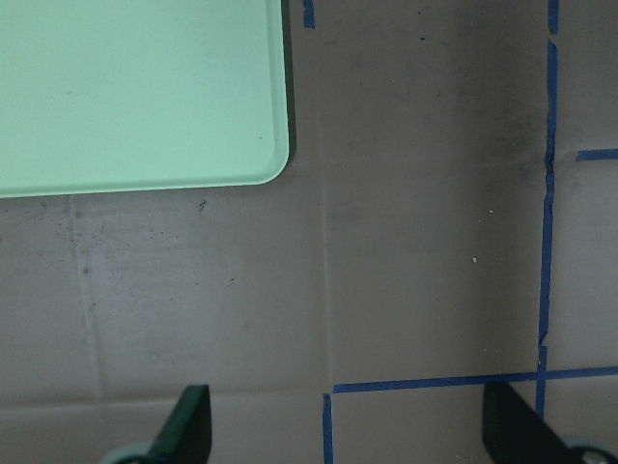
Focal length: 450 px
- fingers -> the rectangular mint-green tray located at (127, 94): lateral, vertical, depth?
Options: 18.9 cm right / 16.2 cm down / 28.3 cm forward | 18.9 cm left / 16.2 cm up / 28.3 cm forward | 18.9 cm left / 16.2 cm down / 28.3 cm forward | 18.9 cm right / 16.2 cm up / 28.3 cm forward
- 18.9 cm left / 16.2 cm up / 28.3 cm forward
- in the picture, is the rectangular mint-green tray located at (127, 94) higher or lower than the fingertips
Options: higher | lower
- higher
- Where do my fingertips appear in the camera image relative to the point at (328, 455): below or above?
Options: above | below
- above
